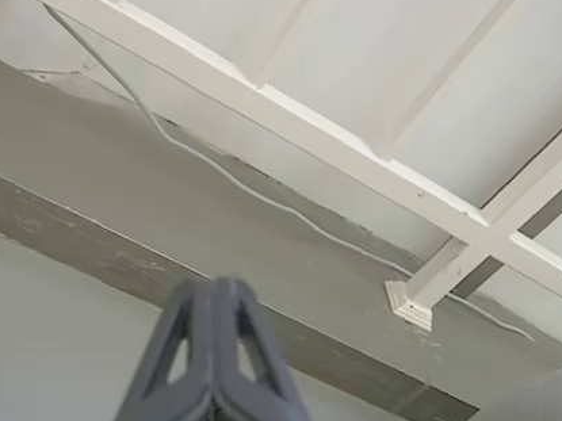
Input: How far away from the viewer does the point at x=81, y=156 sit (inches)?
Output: 31.9 in.
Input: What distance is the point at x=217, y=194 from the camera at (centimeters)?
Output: 94.0 cm.
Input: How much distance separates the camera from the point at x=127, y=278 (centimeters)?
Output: 76.6 cm.
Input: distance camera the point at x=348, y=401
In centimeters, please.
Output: 87.8 cm.
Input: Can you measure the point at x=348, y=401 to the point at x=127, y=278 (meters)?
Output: 0.339 m.
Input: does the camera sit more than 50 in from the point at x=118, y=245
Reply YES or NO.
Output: NO.
